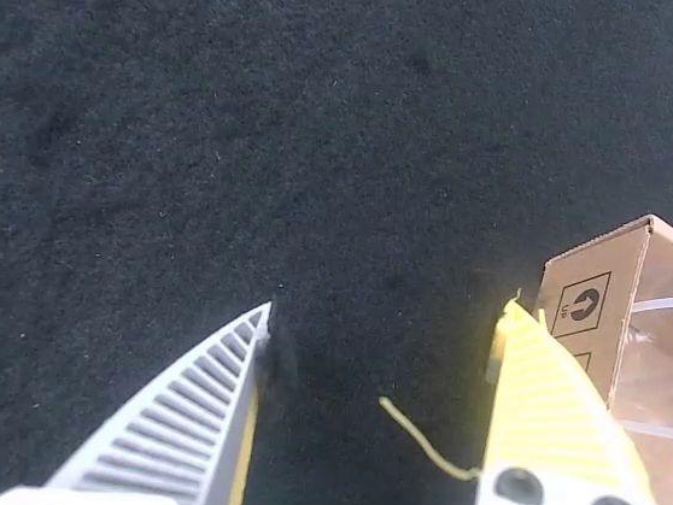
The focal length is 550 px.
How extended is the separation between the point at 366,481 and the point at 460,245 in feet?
0.306

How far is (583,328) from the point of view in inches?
7.04

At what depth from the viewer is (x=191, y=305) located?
171 mm

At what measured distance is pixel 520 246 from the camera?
224mm

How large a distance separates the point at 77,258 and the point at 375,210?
0.335 feet

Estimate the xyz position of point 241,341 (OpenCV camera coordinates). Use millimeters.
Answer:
(-20, 19, 117)

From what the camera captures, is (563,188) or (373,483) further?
(563,188)

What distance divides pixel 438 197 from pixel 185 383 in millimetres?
142

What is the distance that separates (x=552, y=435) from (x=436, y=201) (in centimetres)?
13.5

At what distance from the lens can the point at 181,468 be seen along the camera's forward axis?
3.37 inches

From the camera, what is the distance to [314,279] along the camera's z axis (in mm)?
188

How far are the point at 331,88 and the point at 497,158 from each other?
78 mm

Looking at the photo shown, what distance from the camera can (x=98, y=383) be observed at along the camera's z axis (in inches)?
6.13

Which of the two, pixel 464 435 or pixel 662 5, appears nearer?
pixel 464 435

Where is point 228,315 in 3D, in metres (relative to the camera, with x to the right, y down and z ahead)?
(-0.034, 0.020, 0.174)

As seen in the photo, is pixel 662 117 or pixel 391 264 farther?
pixel 662 117

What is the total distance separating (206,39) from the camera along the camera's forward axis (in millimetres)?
204

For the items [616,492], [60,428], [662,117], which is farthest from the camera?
[662,117]

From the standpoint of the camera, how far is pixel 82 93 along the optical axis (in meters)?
0.181

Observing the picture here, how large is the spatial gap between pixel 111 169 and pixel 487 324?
0.143 metres

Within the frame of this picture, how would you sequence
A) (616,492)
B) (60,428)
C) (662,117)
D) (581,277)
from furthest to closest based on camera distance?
(662,117)
(581,277)
(60,428)
(616,492)

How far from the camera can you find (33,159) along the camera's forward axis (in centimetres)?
16.9

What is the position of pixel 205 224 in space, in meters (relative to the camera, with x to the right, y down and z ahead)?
(-0.043, -0.009, 0.181)
